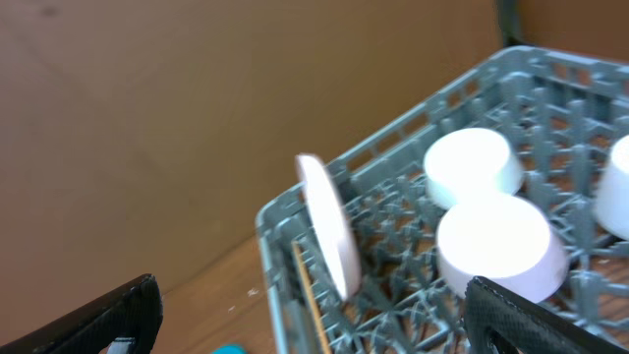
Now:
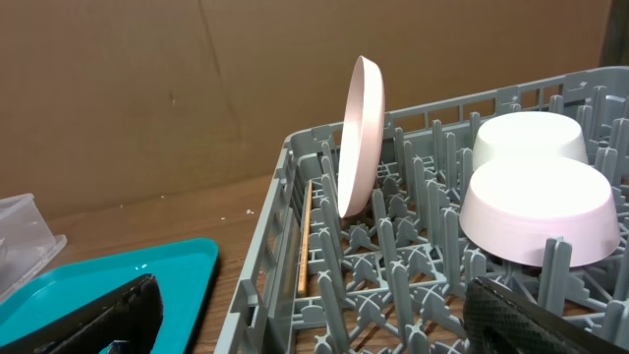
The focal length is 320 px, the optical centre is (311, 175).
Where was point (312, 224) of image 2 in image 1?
[316, 300]
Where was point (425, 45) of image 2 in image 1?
[345, 75]
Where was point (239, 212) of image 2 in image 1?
[243, 296]
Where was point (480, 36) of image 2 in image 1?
[390, 48]
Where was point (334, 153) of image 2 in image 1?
[303, 210]
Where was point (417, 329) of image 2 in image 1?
out of view
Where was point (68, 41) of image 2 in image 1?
out of view
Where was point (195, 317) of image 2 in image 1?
out of view
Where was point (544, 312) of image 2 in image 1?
on the gripper
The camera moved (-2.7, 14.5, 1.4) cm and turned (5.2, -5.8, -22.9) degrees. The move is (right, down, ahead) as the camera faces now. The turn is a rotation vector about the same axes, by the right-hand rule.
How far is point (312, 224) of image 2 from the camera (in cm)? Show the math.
Same point in image 1: (316, 300)
Lens distortion: small
Corrected for the turn = (316, 300) rotated by (-5.2, 5.8, 22.9) degrees = (292, 332)
Shift in y = 332 - 224 = 108 px
Pixels from centre = 332 - 175 = 157 px
Depth = (focal length · move down - pixels from centre · move ahead) / shift = (320 · 14.5 - 157 · 1.4) / 108 = (4640 - 219.8) / 108 = 4420.2 / 108 = 40.9 cm
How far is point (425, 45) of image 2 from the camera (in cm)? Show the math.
Same point in image 1: (345, 75)
Lens distortion: small
Corrected for the turn = (345, 75) rotated by (-5.2, 5.8, 22.9) degrees = (407, 131)
Shift in y = 131 - 45 = 86 px
Pixels from centre = 131 - 175 = -44 px
Depth = (focal length · move down - pixels from centre · move ahead) / shift = (320 · 14.5 - (-44) · 1.4) / 86 = (4640 - (-61.6)) / 86 = 4701.6 / 86 = 54.7 cm
